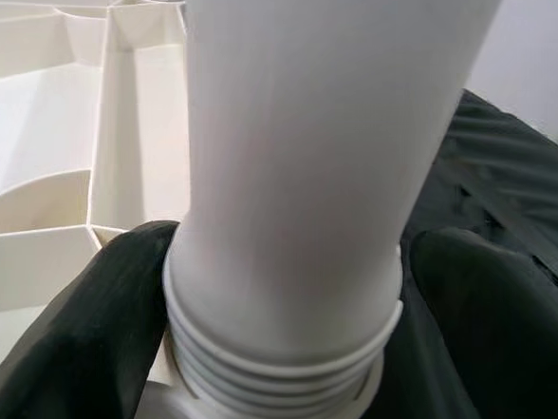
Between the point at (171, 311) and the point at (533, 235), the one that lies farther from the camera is the point at (533, 235).
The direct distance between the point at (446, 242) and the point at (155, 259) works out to 6.2 cm.
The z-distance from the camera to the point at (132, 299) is 6.3 cm.
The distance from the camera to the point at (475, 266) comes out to 7.5 cm.
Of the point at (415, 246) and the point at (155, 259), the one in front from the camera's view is the point at (155, 259).
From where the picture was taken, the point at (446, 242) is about 8.5 cm away.
